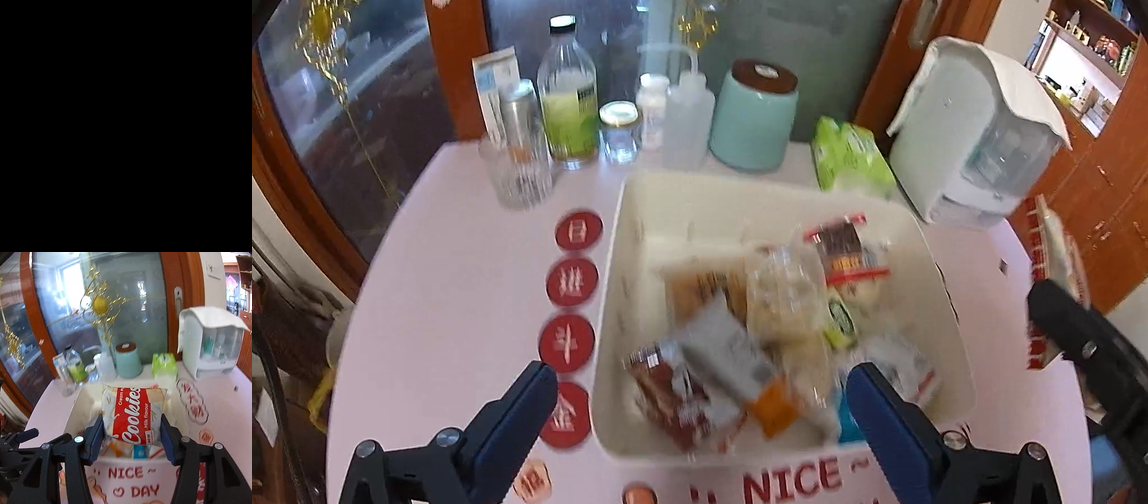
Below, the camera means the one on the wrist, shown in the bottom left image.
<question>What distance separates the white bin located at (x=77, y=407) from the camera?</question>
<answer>34.9 cm</answer>
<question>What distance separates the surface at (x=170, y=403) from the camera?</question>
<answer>37.6 cm</answer>
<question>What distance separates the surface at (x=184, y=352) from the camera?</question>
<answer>47.8 cm</answer>
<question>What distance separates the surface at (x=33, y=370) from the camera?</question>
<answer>119.7 cm</answer>
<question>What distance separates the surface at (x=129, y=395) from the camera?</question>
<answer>10.9 cm</answer>
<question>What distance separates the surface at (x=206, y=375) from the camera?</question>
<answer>42.2 cm</answer>
